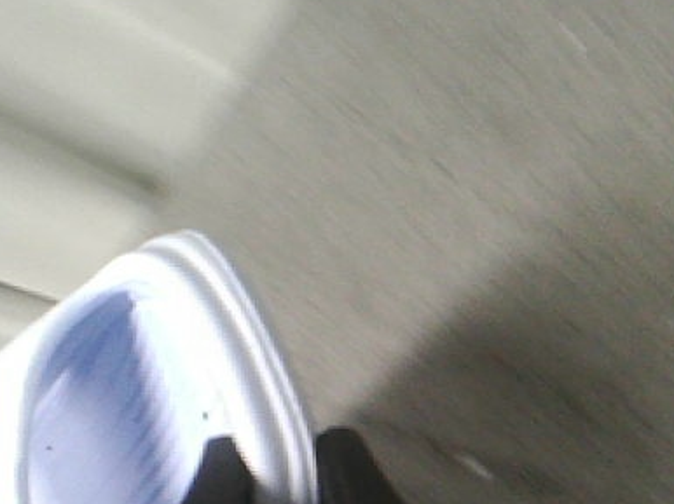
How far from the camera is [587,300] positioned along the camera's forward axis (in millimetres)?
268

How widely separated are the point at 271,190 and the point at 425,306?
144mm

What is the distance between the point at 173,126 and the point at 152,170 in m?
0.035

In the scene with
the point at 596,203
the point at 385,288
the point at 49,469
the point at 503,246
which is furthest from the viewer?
the point at 385,288

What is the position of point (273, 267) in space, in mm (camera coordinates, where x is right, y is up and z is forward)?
(-31, -8, 416)

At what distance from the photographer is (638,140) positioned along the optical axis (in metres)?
0.276

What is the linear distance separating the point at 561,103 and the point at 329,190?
12.7 centimetres

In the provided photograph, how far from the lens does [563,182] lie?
0.293 metres

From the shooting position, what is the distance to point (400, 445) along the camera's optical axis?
0.308 meters

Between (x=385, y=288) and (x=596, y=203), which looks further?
(x=385, y=288)

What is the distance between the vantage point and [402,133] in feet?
1.217

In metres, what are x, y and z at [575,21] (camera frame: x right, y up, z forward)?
(0.085, 0.082, 0.315)

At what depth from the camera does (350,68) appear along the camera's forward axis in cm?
42.1

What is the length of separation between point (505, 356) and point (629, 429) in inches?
2.02

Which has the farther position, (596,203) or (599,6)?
(599,6)

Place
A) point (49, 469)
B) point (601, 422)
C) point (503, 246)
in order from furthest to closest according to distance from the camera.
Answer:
1. point (503, 246)
2. point (601, 422)
3. point (49, 469)

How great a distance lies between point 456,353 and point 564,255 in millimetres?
51

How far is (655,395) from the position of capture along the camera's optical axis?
24.1 cm

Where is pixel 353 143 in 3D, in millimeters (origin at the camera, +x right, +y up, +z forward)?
(8, 50, 398)

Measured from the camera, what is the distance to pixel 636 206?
267mm

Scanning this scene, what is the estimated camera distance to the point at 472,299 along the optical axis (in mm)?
305

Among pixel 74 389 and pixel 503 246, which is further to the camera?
pixel 503 246

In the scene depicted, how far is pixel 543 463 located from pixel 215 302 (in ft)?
0.536
